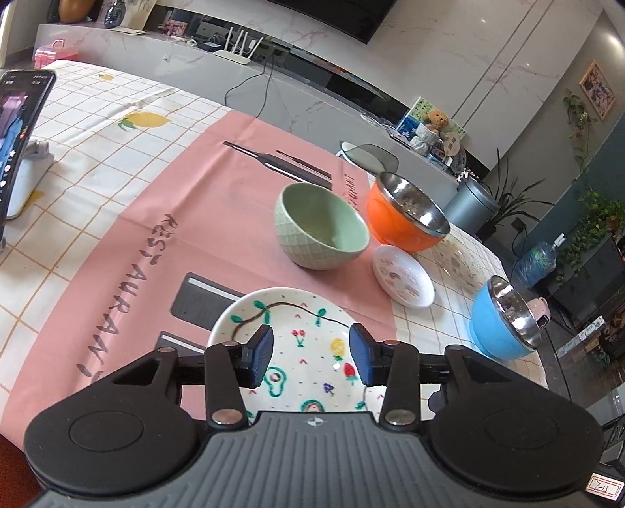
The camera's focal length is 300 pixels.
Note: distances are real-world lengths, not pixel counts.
**Question:** What's the as-the-crow-flies distance from the spot at (556,160) to the spot at (301,315)? A rough figure will do. Write numbers in words.
**Answer:** Two hundred thirty-six centimetres

**Question:** Judging by depth only, is the spot at (301,315) nearer to the viewer than the spot at (556,160)?
**Answer:** Yep

**Question:** Does the camera see the spot at (477,36) from a shorter distance than the spot at (284,203)?
**Answer:** Nope

**Question:** Need the camera-distance difference: the spot at (422,76) minus the spot at (331,23). A rough figure will do. Write numbers in words.
**Answer:** Twenty-two centimetres

**Question:** distance from camera to the spot at (264,26)? A rough figure will do. Write numbers in words.
**Answer:** One hundred twenty-five centimetres

**Question:** Determine the distance from the spot at (284,203) to the spot at (477,36). A rough figure will do. Write numbers in words.
**Answer:** One hundred seventy-eight centimetres

